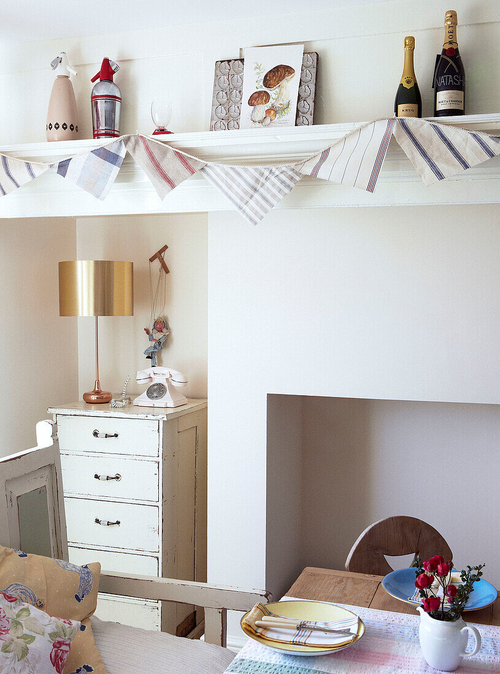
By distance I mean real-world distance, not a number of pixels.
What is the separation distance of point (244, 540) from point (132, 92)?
1693 millimetres

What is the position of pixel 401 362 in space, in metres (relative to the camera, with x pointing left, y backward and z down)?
(-0.51, -2.08, 0.09)

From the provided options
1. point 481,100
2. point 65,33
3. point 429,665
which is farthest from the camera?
point 65,33

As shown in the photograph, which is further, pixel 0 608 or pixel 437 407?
pixel 437 407

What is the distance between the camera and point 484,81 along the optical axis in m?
1.92

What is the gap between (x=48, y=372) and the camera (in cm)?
296

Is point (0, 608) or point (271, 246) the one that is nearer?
point (0, 608)

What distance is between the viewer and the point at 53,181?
2256 millimetres

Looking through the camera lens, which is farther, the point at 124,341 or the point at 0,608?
the point at 124,341

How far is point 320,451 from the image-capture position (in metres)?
2.78

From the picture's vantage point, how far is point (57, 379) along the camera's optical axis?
3.03 meters

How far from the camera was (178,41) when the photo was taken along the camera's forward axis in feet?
7.22

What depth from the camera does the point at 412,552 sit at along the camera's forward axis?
1847 millimetres

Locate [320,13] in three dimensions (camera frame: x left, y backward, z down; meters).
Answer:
(-0.23, -2.05, -1.07)

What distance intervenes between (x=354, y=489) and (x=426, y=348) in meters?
0.95

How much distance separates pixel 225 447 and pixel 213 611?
2.56ft

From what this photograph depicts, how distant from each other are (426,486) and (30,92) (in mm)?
2252

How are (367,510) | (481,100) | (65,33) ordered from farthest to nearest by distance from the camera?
(367,510), (65,33), (481,100)

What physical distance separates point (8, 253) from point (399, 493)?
1.98 metres

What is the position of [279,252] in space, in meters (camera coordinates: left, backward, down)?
(-0.10, -2.17, -0.30)

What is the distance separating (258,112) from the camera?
2.07 m

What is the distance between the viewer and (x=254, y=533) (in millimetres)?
2260

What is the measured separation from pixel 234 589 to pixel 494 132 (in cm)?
146
